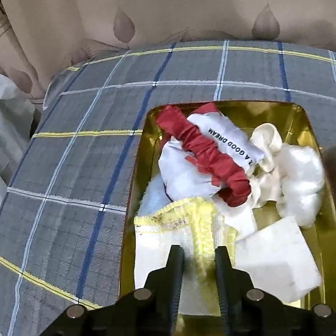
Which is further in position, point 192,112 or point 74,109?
point 74,109

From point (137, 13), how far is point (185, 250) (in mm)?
450

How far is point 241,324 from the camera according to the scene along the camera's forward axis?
0.055 m

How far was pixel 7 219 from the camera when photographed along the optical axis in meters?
0.275

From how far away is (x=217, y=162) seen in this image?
176mm

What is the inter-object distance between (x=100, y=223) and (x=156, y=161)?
3.68 inches

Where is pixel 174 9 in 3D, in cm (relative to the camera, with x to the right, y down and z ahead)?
(0.1, -30.7, 34.6)

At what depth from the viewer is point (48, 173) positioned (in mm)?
299

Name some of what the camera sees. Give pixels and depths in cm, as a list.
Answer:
- yellow-edged white cloth (173, 232): 12.1 cm
- gold tray (328, 232): 14.8 cm

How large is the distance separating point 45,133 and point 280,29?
0.469 meters

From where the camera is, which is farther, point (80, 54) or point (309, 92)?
point (80, 54)

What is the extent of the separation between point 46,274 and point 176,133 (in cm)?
22.1

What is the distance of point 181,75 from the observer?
1.141 ft

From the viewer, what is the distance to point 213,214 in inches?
4.83

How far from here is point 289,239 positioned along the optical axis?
0.149m

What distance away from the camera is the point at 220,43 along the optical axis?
1.234 ft

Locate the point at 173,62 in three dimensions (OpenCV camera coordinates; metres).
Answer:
(0.006, -0.195, 0.375)
